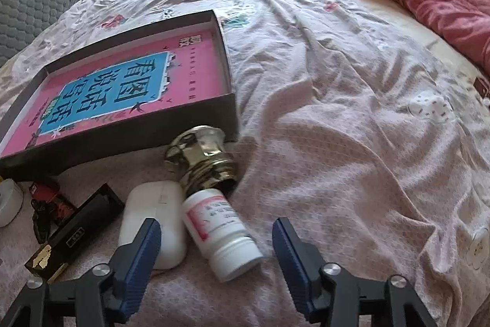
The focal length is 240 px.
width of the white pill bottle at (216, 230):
0.025 metres.
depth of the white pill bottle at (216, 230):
0.112 metres.
